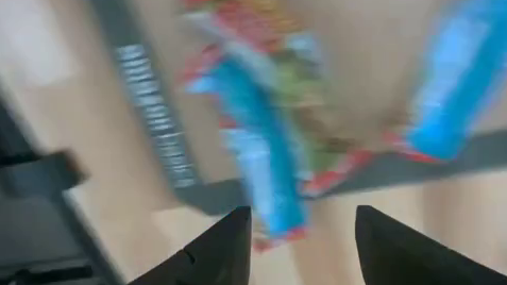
Which side of the fingers is the blue bar at (260,149) on, and how far over in millimetres? A rough figure will do. Digits only. Use signs: + is right.
Answer:
-16
How far ahead of the fingertips is the blue bar at (260,149), measured along the gripper's pointing direction in millimetres? A rough figure will do. Digits only.
Answer:
87
